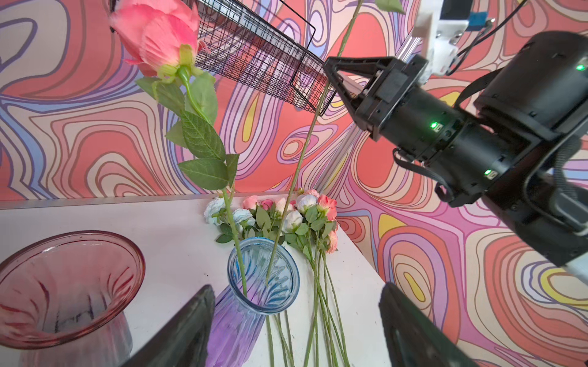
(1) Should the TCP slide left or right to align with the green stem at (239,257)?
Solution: left
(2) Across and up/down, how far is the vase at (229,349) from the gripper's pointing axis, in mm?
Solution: left by 93 mm; down by 248 mm
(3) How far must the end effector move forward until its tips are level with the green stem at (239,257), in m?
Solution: 0.138 m
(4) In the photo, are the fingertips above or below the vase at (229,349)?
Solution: above
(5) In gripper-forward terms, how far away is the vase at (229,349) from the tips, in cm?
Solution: 10.1 cm
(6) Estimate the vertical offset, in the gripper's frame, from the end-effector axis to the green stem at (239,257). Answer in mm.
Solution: down by 119 mm
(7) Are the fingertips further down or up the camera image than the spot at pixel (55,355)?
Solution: up
